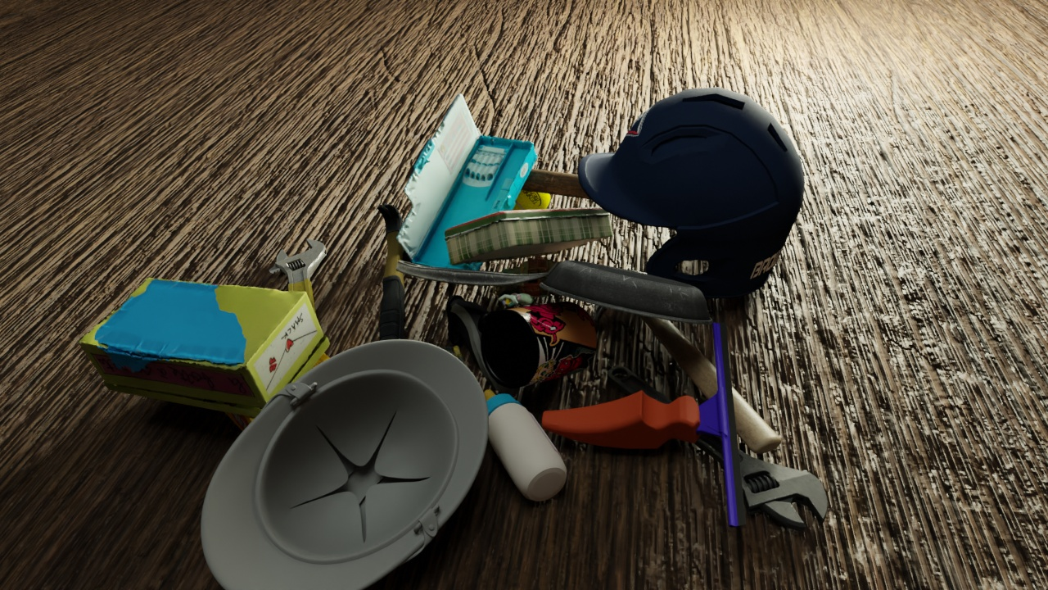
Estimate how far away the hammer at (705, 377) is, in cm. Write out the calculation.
Opposite edges: (646, 317), (773, 451)
Real size across the line of sight ≈ 20.5 cm
Size in pixels = sqrt((773 - 646)^2 + (451 - 317)^2) = 185 px
Focal length ≈ 750 px
Depth = focal length * real size / size in pixels = 750 * 20.5 / 185 = 83.1 cm
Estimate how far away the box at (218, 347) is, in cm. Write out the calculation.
Opposite edges: (79, 343), (327, 344)
Real size across the line of sight ≈ 26.3 cm
Size in pixels = sqrt((327 - 79)^2 + (344 - 343)^2) = 248 px
Depth = focal length * real size / size in pixels = 750 * 26.3 / 248 = 79.5 cm
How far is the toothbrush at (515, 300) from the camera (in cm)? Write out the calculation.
Opposite edges: (497, 301), (533, 298)
Real size across the line of sight ≈ 4.2 cm
Size in pixels = sqrt((533 - 497)^2 + (301 - 298)^2) = 36 px
Depth = focal length * real size / size in pixels = 750 * 4.2 / 36 = 87.5 cm
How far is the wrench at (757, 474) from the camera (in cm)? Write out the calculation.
Opposite edges: (608, 379), (827, 504)
Real size across the line of sight ≈ 25.0 cm
Size in pixels = sqrt((827 - 608)^2 + (504 - 379)^2) = 252 px
Depth = focal length * real size / size in pixels = 750 * 25.0 / 252 = 74.4 cm
